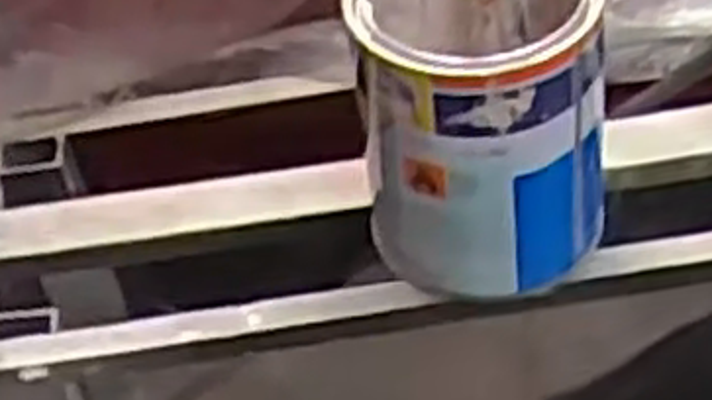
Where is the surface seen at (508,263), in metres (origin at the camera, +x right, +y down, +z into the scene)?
(0.099, 0.041, 0.907)

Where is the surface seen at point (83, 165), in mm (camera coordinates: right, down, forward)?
(-212, -27, 1104)

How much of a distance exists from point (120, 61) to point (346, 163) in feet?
0.690

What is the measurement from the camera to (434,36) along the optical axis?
92.7 cm

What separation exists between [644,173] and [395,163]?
222mm

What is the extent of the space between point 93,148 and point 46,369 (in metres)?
0.216

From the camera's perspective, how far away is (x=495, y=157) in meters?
0.836

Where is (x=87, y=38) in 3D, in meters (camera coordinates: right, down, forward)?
(-0.206, -0.124, 1.084)

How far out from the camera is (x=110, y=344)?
3.110ft

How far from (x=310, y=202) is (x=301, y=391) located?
1.922 ft

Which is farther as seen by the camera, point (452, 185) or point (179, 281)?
point (179, 281)

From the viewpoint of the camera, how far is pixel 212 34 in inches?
44.59

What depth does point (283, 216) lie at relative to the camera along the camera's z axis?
1008 mm

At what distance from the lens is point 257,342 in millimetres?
948

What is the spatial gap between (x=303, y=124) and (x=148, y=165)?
12.5 centimetres

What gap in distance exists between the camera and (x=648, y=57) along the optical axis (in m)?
1.105

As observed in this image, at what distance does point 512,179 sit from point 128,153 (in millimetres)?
370

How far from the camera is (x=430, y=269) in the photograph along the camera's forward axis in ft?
2.999

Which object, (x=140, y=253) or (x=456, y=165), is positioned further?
(x=140, y=253)

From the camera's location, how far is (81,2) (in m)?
1.072
